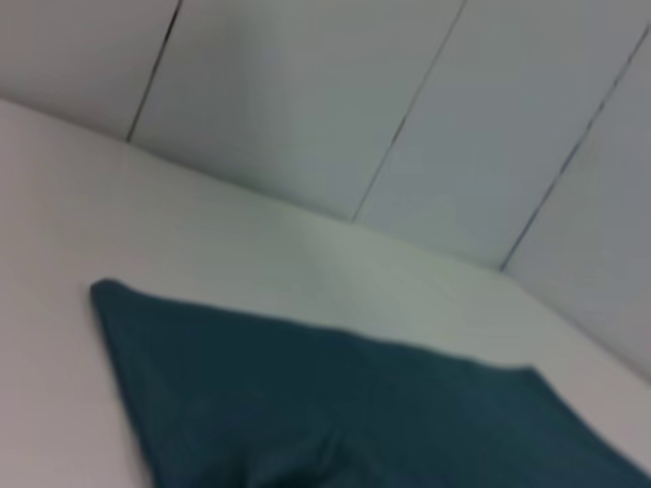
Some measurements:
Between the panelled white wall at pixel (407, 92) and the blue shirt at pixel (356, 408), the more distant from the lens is the panelled white wall.
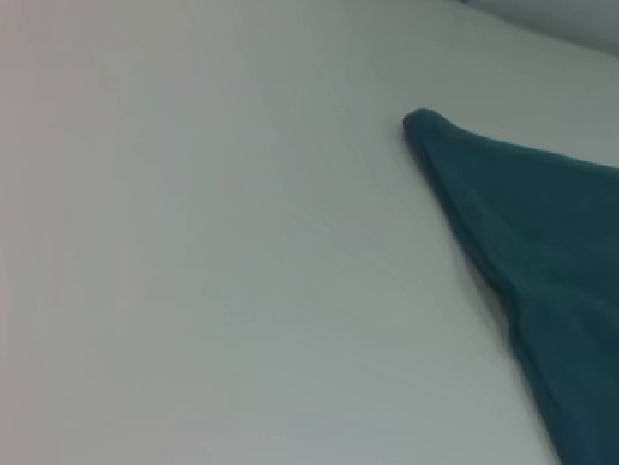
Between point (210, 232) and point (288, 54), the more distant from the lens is point (288, 54).
